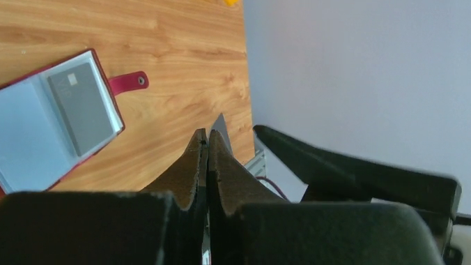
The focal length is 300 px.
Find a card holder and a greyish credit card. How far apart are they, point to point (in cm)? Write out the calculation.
Card holder: pixel (23, 132), depth ~ 25.5 cm
Greyish credit card: pixel (74, 86), depth ~ 30.1 cm
Difference across the image ~ 4.7 cm
Depth difference = 30.1 - 25.5 = 4.6 cm
Straight-line distance = sqrt(difference across the image**2 + depth difference**2) = sqrt(4.7**2 + 4.6**2) = 6.6 cm
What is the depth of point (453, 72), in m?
0.601
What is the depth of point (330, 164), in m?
0.193
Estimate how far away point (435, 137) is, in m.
0.629
